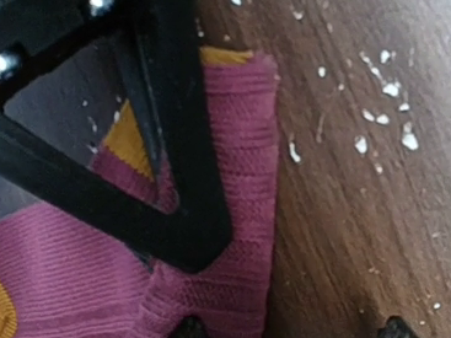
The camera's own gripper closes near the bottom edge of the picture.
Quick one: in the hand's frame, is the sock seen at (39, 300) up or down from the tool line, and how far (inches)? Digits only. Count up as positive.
-1
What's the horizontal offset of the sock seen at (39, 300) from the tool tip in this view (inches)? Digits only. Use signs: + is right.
-4
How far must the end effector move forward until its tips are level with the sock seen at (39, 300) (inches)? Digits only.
1
